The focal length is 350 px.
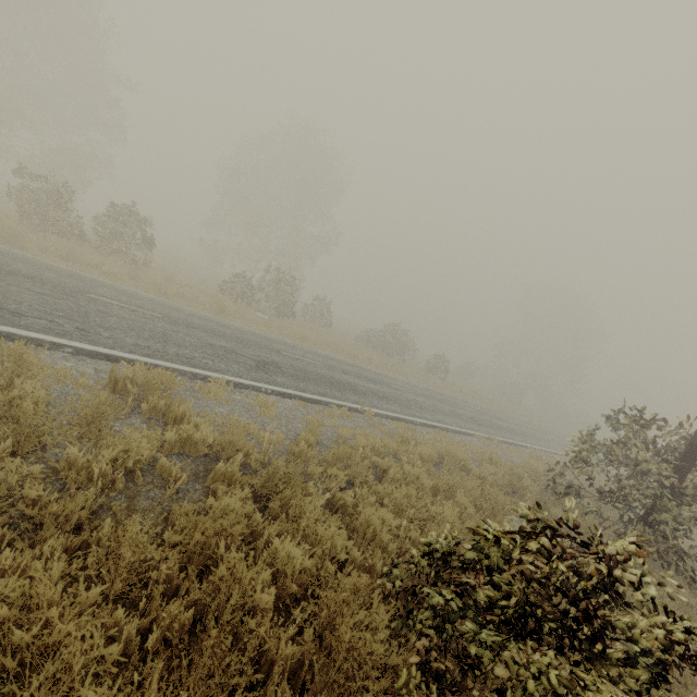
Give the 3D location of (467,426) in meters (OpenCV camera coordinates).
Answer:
(5.16, 3.37, 15.08)

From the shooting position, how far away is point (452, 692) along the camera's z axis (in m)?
2.64

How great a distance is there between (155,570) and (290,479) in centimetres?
200

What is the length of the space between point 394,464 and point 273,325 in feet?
45.9

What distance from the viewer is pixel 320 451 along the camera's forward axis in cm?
662

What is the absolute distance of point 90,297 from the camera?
8.74 m

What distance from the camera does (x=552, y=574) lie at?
227 cm

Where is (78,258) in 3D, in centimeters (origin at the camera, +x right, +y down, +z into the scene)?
(-1129, -376, 1460)

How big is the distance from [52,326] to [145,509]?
4664 millimetres

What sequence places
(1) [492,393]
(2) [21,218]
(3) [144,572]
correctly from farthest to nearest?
1. (1) [492,393]
2. (2) [21,218]
3. (3) [144,572]

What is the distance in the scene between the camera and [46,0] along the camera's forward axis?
859 inches

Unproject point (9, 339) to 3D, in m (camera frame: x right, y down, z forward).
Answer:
(-5.29, -0.14, 5.44)

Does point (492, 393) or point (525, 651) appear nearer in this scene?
point (525, 651)

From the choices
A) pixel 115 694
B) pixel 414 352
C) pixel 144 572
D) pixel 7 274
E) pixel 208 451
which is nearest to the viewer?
pixel 115 694

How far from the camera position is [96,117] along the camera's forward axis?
2905 cm

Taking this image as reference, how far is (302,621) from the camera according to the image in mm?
3162

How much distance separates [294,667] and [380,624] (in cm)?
80

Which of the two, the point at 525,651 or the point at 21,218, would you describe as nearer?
the point at 525,651

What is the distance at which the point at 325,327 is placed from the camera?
31.2 meters

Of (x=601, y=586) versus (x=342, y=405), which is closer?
(x=601, y=586)

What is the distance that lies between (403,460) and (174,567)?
5.16 meters

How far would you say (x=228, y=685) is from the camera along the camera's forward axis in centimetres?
248
